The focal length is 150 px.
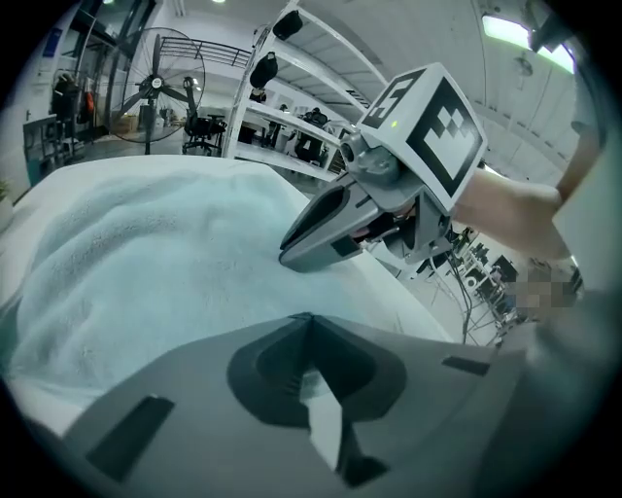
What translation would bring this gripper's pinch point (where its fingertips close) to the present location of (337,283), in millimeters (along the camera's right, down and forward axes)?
(22, -12, 46)

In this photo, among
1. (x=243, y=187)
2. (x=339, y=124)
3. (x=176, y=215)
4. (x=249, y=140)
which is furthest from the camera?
(x=249, y=140)

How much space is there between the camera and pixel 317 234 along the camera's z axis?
120mm

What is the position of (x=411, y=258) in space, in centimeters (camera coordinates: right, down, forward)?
(10.5, 1.3, 13.4)

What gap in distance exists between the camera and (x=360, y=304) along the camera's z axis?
0.484 ft

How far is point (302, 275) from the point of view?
0.491ft

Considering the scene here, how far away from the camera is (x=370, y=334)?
0.238ft

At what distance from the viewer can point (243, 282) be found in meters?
0.12

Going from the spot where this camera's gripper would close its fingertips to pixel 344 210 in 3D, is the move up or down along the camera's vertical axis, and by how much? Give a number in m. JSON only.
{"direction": "up", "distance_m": 0.080}

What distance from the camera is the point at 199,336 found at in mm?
85

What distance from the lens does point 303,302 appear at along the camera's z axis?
13.2 centimetres

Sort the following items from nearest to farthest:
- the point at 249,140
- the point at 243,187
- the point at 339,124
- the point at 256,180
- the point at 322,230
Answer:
the point at 322,230 → the point at 243,187 → the point at 256,180 → the point at 339,124 → the point at 249,140

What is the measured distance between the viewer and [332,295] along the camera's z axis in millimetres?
145

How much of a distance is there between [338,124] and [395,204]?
178.2cm

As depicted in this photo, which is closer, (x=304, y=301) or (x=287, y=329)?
(x=287, y=329)

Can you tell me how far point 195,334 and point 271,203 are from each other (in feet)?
0.74

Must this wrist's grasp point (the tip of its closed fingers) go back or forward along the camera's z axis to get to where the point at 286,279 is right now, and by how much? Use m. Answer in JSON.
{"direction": "forward", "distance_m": 0.032}

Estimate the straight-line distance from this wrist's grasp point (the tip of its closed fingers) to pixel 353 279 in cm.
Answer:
7.4

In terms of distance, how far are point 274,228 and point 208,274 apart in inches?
4.22

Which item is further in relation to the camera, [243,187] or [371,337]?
[243,187]

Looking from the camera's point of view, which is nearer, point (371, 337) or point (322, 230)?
point (371, 337)

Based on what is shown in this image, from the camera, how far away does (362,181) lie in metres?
0.10

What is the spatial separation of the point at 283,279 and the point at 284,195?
0.718 feet

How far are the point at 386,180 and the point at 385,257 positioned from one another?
59.22 inches

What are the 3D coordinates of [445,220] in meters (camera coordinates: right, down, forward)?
(0.093, -0.017, 0.079)

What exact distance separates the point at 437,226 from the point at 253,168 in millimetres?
454

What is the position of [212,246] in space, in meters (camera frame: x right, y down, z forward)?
(-0.099, 0.001, 0.134)
